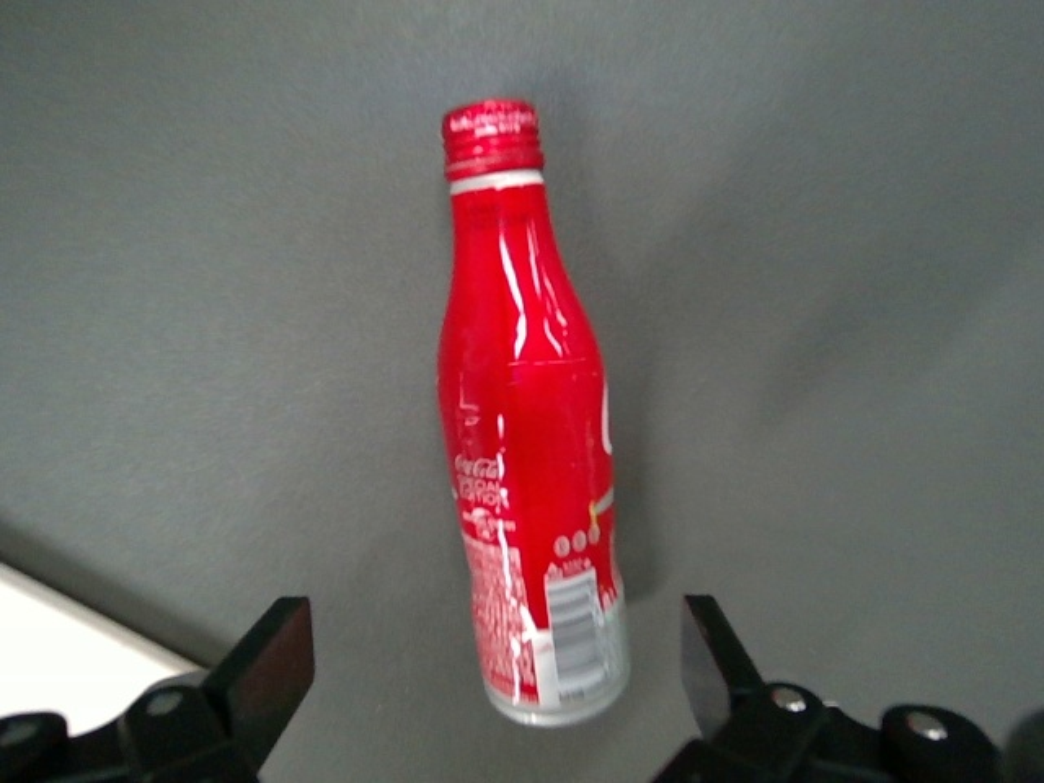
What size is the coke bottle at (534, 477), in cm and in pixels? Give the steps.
Actual size ≈ 16.3 cm
Edge pixels: (479, 103), (571, 721)
Size in pixels = sqrt((571 - 479)^2 + (721 - 103)^2) = 625 px
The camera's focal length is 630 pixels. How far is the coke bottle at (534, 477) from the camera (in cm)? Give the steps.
Distance = focal length * actual size / size in pixels = 630 * 16.3 / 625 = 16.4 cm
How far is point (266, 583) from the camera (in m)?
0.23
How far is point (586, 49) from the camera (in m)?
0.19
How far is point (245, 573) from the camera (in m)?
0.23
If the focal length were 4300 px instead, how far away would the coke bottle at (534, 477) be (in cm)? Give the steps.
Distance = focal length * actual size / size in pixels = 4300 * 16.3 / 625 = 112.1 cm
